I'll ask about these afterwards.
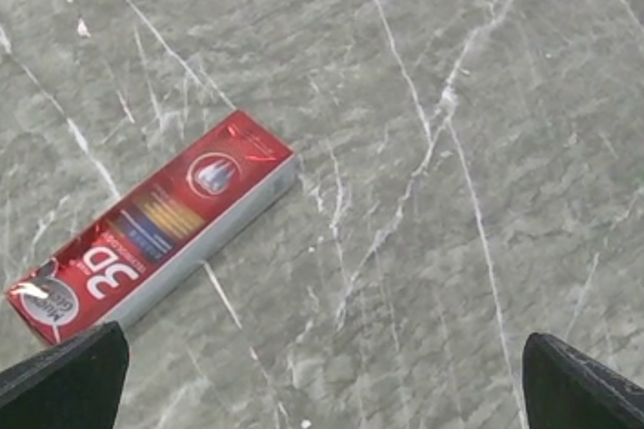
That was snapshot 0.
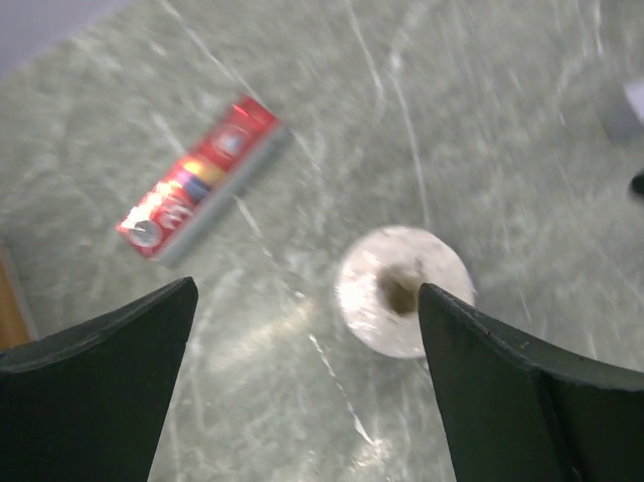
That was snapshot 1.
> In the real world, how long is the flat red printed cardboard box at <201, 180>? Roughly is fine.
approx. 20 centimeters
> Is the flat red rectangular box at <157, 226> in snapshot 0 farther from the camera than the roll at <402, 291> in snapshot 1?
yep
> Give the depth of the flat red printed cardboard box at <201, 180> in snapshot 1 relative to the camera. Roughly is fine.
approx. 40 centimeters
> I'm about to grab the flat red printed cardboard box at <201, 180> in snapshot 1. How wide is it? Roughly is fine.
approx. 7 centimeters
